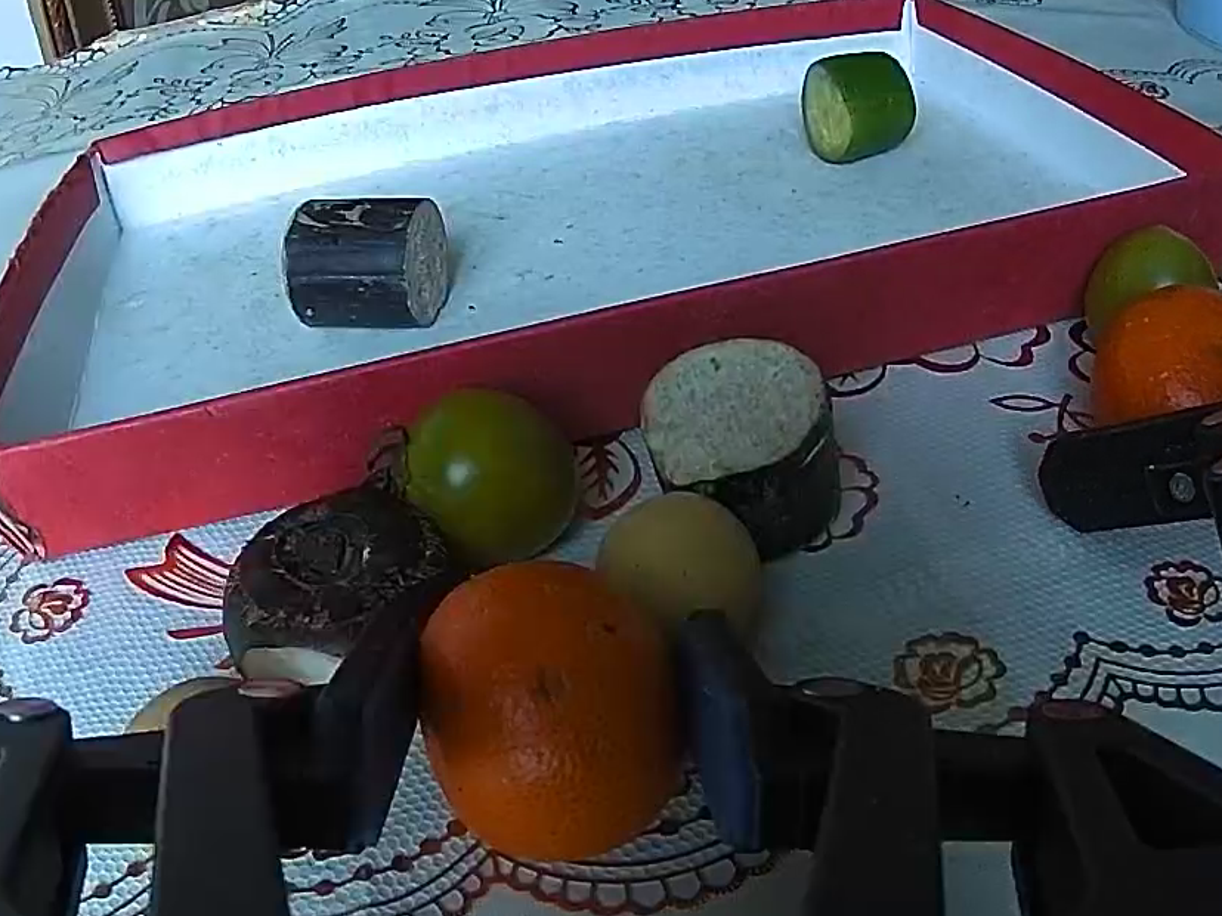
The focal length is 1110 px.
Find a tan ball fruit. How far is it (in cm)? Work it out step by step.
Pixel: (680, 557)
Edges: (601, 544), (765, 577)
Size in the image = sqrt((765 - 601)^2 + (577 - 544)^2) = 167 px
Real size: about 2.8 cm
Distance = focal length * real size / size in the image = 1110 * 2.8 / 167 = 18.6 cm
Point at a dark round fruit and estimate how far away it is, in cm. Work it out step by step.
Pixel: (333, 565)
Edges: (223, 625), (436, 525)
Size in the image = sqrt((436 - 223)^2 + (625 - 525)^2) = 235 px
Real size: about 4.0 cm
Distance = focal length * real size / size in the image = 1110 * 4.0 / 235 = 18.9 cm
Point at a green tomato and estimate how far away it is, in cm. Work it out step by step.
Pixel: (491, 472)
Edges: (425, 409), (558, 540)
Size in the image = sqrt((558 - 425)^2 + (540 - 409)^2) = 187 px
Real size: about 3.4 cm
Distance = focal length * real size / size in the image = 1110 * 3.4 / 187 = 20.2 cm
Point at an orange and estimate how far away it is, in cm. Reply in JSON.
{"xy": [554, 712], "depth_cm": 13.0}
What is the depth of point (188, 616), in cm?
20.5
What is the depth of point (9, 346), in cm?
25.5
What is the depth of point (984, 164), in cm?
33.4
